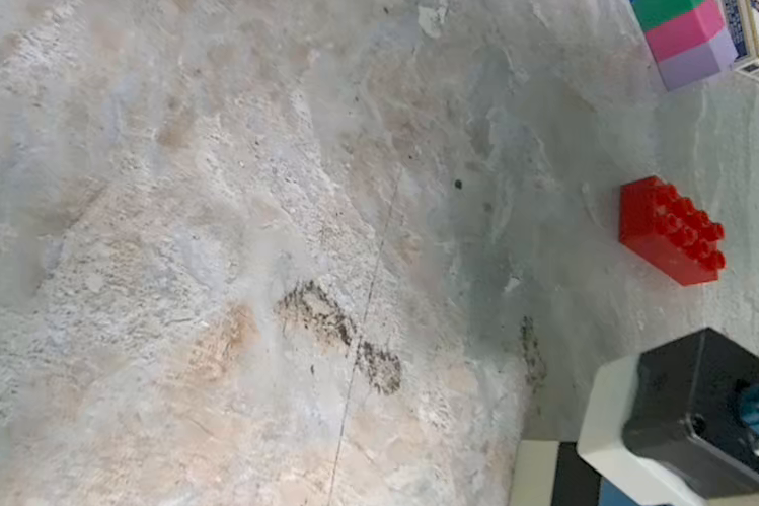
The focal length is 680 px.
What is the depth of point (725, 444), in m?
0.188
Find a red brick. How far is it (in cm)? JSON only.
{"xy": [670, 229], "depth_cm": 34.7}
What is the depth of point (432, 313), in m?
0.262
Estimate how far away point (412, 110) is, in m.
0.279
